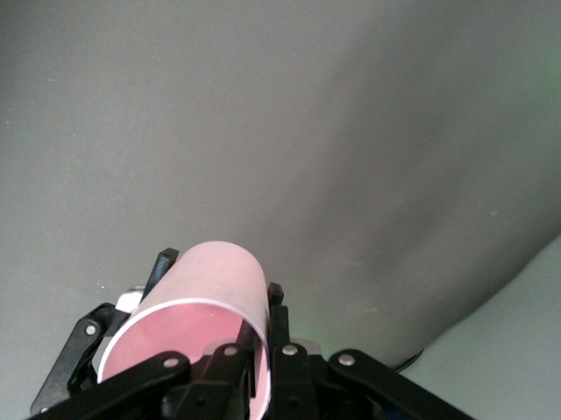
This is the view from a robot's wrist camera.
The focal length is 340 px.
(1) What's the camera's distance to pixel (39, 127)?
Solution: Pixel (39, 127) sits about 51.7 centimetres away.
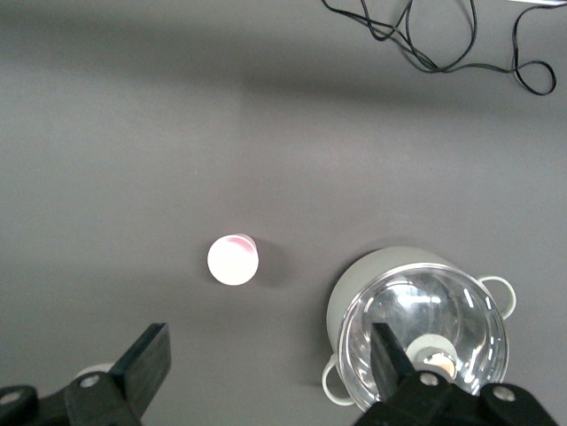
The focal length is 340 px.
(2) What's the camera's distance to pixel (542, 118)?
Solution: Pixel (542, 118) sits about 58.9 centimetres away.
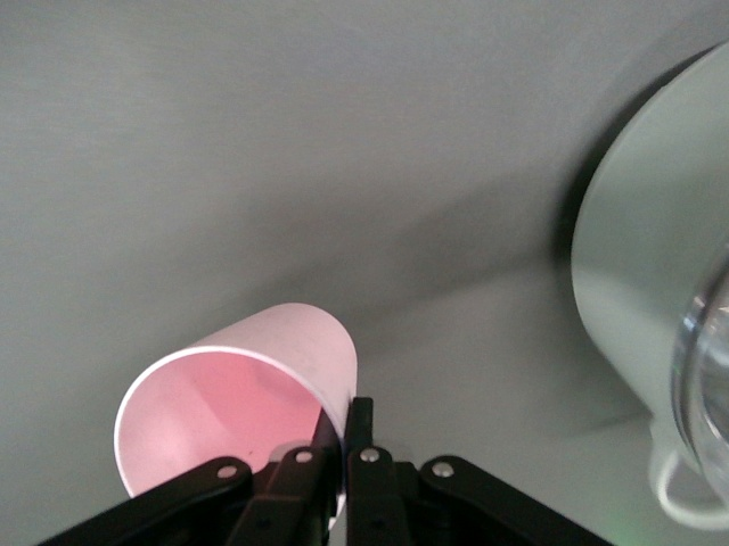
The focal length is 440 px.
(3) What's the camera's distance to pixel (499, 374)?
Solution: Pixel (499, 374) sits about 34.9 centimetres away.
